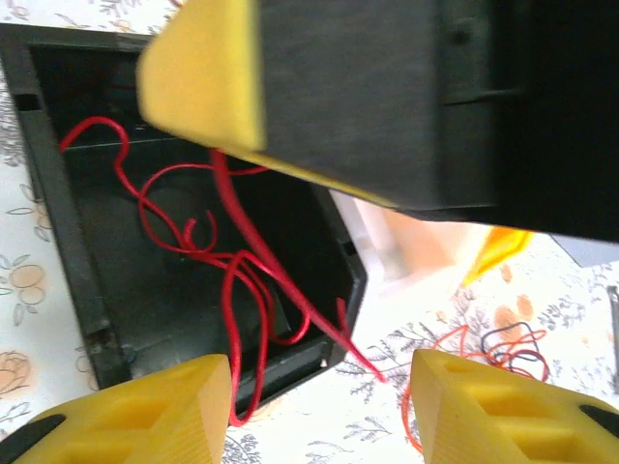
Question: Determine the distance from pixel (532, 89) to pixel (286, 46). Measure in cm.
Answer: About 4.3 cm, straight-line.

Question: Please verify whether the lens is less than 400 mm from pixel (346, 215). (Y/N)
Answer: Y

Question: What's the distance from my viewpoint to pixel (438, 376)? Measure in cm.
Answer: Its depth is about 7.5 cm.

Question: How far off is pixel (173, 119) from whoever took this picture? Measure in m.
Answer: Close to 0.077 m.

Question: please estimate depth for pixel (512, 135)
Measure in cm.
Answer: Close to 7.0 cm.

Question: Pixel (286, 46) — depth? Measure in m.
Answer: 0.062 m or so.

